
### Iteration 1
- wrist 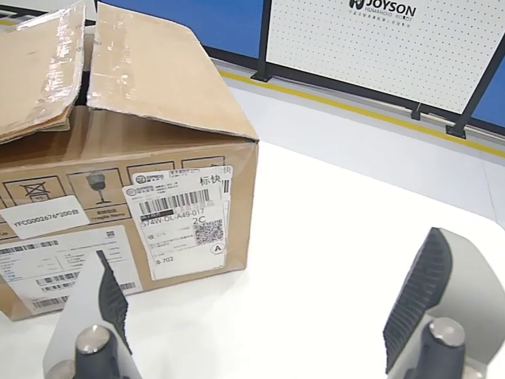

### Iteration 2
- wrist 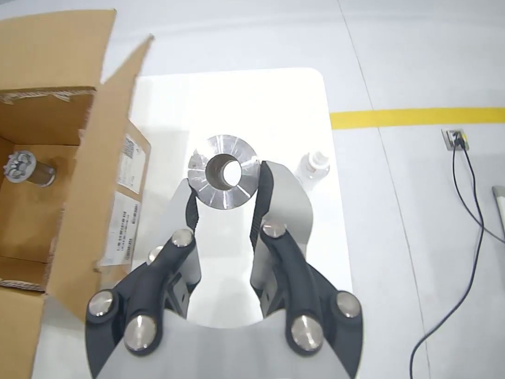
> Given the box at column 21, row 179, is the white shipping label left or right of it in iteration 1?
Right
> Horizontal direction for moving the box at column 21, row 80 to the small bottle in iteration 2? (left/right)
Right
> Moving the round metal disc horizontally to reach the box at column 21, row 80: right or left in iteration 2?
Left
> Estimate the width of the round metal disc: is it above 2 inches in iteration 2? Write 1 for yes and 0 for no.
0
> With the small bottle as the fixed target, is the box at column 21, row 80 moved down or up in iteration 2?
Down
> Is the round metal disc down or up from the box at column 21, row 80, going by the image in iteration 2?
Down
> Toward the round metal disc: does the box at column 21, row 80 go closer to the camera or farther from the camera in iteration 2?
Closer
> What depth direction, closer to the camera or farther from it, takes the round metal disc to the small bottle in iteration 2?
Farther
